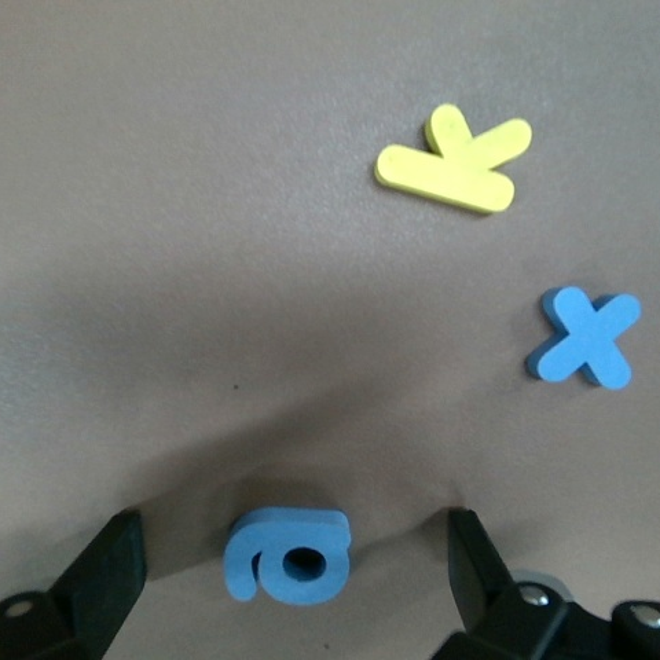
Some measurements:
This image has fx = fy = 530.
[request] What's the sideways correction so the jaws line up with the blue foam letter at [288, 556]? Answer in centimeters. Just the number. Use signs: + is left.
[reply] +0.1
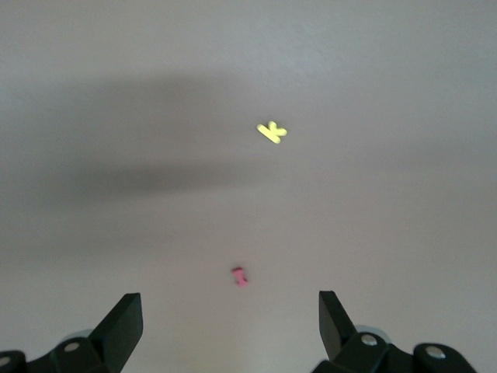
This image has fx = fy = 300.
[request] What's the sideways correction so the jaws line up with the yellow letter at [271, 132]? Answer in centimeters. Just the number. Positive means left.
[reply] -4.1
